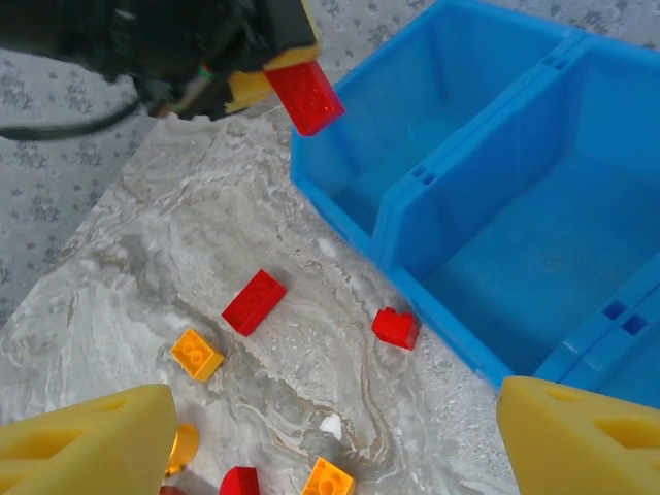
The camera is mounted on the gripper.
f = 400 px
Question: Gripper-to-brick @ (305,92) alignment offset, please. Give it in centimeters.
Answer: left 1.7, up 5.2

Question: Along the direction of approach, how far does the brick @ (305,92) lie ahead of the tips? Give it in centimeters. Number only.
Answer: 21.7

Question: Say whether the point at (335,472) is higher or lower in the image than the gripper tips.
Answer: lower

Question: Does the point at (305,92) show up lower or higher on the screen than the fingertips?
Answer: higher

